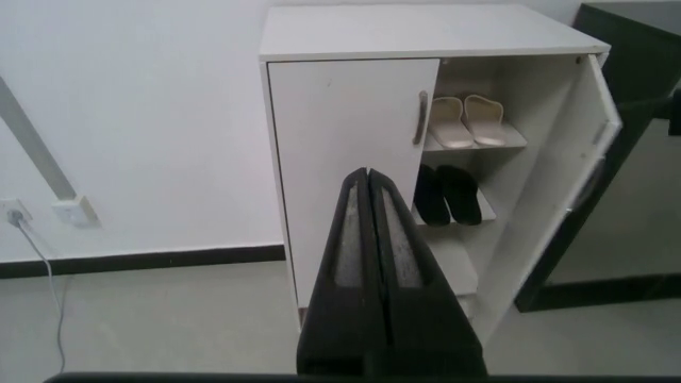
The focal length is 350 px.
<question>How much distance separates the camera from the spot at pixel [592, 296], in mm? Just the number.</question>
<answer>981</answer>
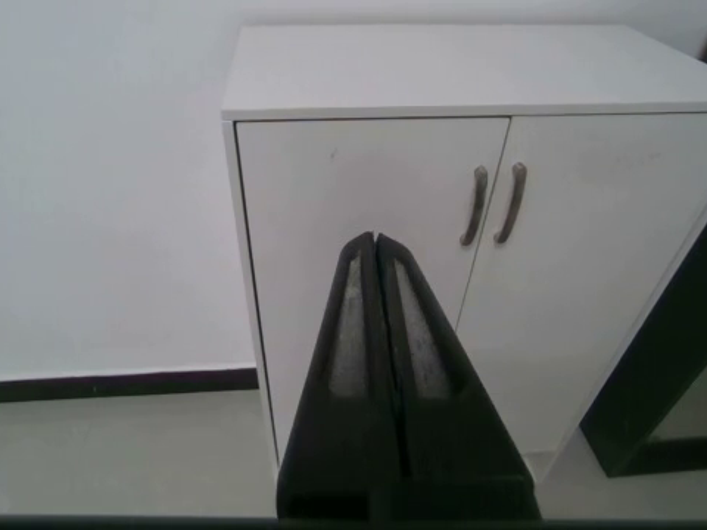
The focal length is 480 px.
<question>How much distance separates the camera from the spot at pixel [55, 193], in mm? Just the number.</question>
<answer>684</answer>
